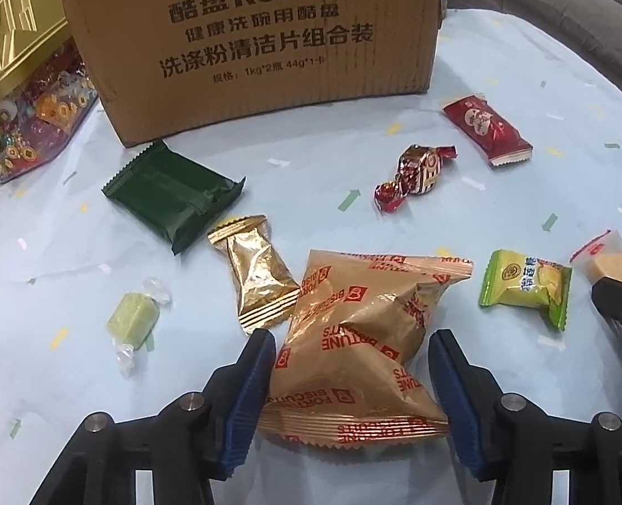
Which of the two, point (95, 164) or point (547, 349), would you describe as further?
point (95, 164)

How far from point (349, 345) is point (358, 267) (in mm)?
28

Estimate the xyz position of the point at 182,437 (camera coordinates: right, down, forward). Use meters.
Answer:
(-0.030, 0.041, 0.065)

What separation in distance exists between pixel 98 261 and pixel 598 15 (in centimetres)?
110.9

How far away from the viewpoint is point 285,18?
0.17 meters

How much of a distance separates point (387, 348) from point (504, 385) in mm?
61

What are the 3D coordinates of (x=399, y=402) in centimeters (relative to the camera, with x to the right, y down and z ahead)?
(2.4, 4.2, 8.8)

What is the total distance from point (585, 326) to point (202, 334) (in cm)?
17.3

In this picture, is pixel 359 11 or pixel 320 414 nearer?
pixel 320 414

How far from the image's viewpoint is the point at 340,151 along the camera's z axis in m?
0.20

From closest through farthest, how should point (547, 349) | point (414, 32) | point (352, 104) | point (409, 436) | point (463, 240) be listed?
point (409, 436), point (547, 349), point (463, 240), point (414, 32), point (352, 104)

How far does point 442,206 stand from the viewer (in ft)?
0.54

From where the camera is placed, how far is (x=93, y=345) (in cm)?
14.3

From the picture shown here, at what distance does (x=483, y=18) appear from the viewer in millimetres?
320

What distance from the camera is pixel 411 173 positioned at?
161 millimetres

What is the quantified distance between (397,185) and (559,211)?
96 mm

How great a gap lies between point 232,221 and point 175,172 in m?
0.05

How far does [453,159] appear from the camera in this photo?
0.602 feet

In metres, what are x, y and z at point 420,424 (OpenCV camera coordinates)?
(0.031, 0.050, 0.088)

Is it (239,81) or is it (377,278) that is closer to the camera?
(377,278)

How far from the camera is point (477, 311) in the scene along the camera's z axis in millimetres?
132

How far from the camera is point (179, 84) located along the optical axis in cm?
19.2

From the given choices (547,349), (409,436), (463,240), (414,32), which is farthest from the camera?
(414,32)
